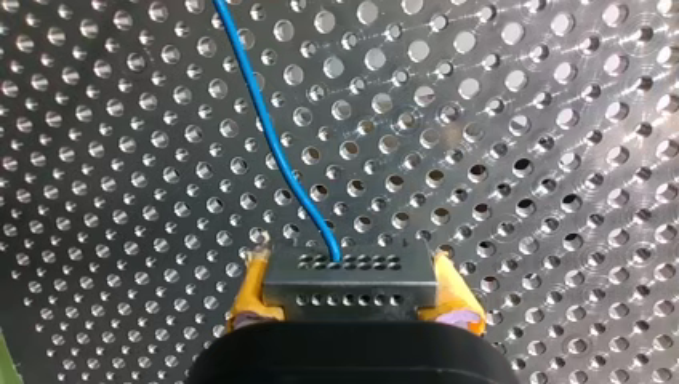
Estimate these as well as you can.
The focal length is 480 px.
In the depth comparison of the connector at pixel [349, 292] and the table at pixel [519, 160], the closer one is the connector.
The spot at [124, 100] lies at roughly 0.25 m from the camera.
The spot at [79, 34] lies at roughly 0.25 m from the camera.
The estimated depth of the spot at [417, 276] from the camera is 0.11 m.
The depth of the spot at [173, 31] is 0.24 m.
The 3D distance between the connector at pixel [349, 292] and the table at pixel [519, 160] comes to 0.15 m.
